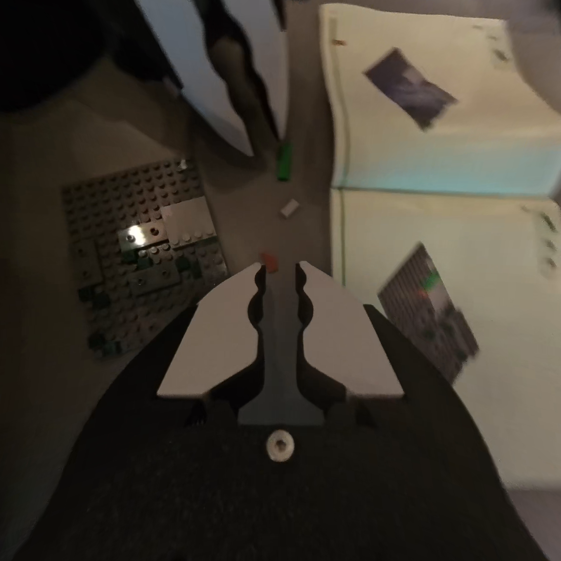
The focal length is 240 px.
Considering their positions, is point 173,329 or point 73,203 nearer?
point 173,329

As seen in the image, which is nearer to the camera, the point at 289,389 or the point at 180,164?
the point at 289,389

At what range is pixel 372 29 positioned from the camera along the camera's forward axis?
217 millimetres

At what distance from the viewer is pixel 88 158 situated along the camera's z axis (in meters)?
0.181

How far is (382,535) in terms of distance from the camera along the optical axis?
38 millimetres

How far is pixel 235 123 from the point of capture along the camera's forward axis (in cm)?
15.7

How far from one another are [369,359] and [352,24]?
299 millimetres

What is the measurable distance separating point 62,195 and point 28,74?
9.9cm

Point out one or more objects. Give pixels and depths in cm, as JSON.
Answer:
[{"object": "booklet", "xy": [425, 212], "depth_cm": 18.1}]

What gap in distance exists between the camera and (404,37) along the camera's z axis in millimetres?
217

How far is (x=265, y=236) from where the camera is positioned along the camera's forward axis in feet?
0.574

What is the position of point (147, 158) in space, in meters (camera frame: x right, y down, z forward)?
(-0.104, -0.095, 0.183)

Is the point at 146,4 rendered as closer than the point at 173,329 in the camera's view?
No

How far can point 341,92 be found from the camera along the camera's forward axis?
0.188 meters

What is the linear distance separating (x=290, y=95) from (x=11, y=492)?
0.333m

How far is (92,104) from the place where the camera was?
190 millimetres

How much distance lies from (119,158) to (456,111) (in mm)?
262

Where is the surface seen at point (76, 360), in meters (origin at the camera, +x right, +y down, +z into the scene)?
(-0.133, 0.052, 0.153)
